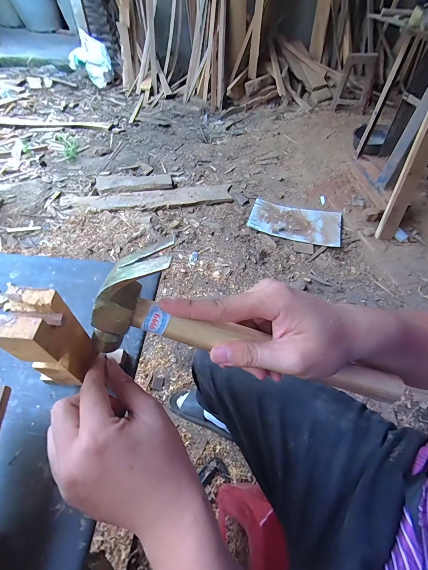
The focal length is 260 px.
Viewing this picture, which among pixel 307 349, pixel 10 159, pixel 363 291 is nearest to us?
pixel 307 349

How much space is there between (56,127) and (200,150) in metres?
1.287

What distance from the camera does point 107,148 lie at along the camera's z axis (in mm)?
2087

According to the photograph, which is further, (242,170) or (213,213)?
(242,170)

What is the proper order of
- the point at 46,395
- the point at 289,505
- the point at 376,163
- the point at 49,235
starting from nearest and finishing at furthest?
the point at 46,395 → the point at 289,505 → the point at 49,235 → the point at 376,163

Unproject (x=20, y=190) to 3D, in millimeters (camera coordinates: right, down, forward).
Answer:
(-1231, -603, 1679)

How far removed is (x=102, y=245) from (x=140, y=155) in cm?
104.1

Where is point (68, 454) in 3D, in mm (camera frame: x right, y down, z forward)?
(-99, 115, 180)

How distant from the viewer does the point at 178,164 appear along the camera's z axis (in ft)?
6.580

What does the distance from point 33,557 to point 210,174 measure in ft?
6.602

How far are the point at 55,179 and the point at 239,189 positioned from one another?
4.142 ft

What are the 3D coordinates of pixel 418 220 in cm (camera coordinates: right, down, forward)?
(115.5, -36.5, 148.8)

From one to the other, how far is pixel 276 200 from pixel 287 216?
0.534ft

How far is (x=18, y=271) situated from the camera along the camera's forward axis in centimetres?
34.3

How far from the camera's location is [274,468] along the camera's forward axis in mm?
412

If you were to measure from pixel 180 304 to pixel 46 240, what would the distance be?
60.18 inches

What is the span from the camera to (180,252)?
1424 millimetres

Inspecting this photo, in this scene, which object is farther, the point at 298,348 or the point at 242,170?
the point at 242,170

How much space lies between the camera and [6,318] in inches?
6.85

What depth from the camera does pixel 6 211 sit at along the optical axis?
153.5 cm

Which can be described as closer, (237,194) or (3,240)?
(3,240)

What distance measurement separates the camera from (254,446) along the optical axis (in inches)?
17.52

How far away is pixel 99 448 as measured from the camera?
0.581ft
